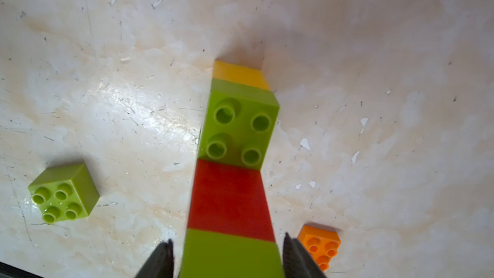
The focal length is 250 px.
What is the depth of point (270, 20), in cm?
15.0
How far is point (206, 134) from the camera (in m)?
0.114
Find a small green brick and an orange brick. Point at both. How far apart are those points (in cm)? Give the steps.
Small green brick: at (64, 193), depth ≈ 16.7 cm
Orange brick: at (320, 240), depth ≈ 20.6 cm
Gap across the image ≈ 19.4 cm
Depth gap = 20.6 - 16.7 = 3.9 cm
Distance = √(gap across the image² + depth gap²) = √(19.4² + 3.9²) = 19.8 cm
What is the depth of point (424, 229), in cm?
21.7
